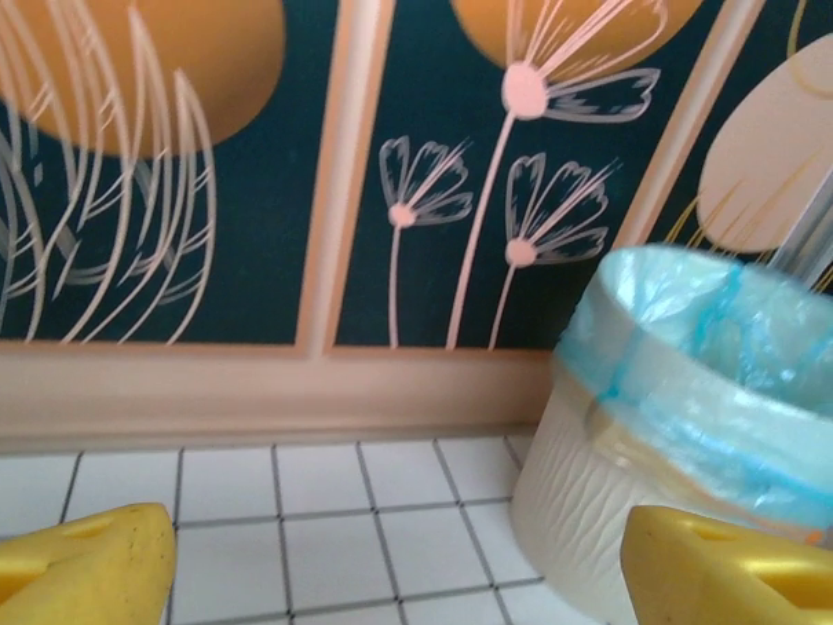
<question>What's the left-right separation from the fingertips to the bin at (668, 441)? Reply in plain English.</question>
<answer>To be in line with the bin at (668, 441), the fingertips should slide 194 millimetres to the right.</answer>
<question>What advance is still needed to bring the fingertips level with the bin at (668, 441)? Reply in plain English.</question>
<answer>Along the gripper's pointing direction, the bin at (668, 441) lies ahead of the fingertips by 241 millimetres.</answer>
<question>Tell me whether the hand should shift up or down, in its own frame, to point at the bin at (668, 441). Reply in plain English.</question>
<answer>In the tool frame, pointing straight at the bin at (668, 441) requires the gripper to move down.</answer>
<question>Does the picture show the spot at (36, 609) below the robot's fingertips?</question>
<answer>Yes.</answer>
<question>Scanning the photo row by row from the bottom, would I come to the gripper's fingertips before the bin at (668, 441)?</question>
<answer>Yes.</answer>
